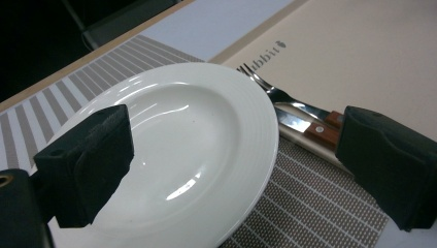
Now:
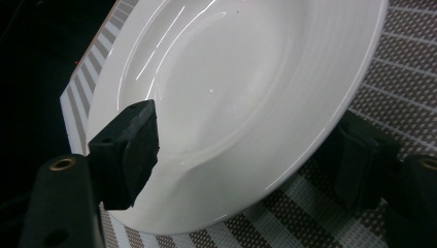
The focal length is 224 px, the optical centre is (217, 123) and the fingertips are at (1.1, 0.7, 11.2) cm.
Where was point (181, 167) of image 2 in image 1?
[124, 236]
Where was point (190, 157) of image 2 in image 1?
[133, 227]
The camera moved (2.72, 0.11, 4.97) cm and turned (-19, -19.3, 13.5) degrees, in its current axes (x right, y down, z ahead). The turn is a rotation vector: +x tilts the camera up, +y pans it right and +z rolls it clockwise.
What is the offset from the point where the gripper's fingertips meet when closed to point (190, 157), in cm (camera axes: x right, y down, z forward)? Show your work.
Same point in image 1: (133, 227)
Lens distortion: small
Corrected for the turn = (133, 227) rotated by (19, 19.3, -13.5) degrees = (230, 149)
Disparity in x = 230 - 190 = 40 px
Pixels from centre = 230 - 217 = 13 px
Depth = (focal length * move right - pixels from centre * move ahead) / disparity = (224 * 2.72 - 13 * 4.97) / 40 = (609.28 - 64.61) / 40 = 544.67 / 40 = 13.6 cm
Right of the camera = (x - centre x) * depth / focal length = (190 - 217) * 13.6 / 224 = -1.6 cm
Down from the camera = (y - centre y) * depth / focal length = (157 - 123) * 13.6 / 224 = 2.1 cm
Offset = (right, down, depth) - fingertips = (-1.6, 2.1, 13.6) - (1.1, 0.7, 11.2) = (-2.7, 1.4, 2.4) cm
Between the fingers? no
